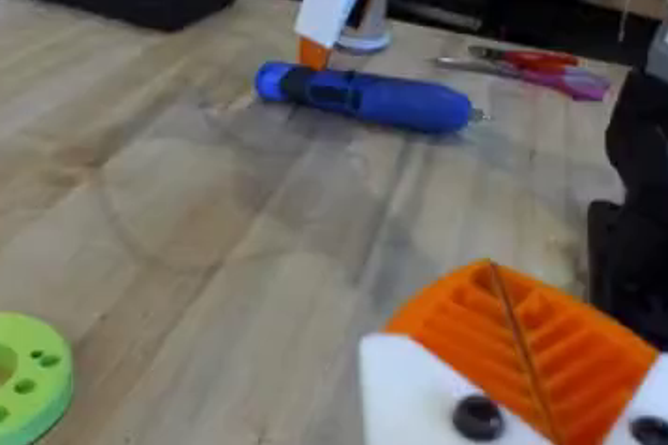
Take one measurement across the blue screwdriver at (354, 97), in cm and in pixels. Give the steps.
Actual span ≈ 23.4 cm
Endpoints: (257, 84), (485, 116)
Apparent span = √((485 − 257)² + (116 − 84)²) = 230 px
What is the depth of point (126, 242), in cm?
46.5
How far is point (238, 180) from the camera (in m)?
0.55
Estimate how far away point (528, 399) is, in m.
0.12
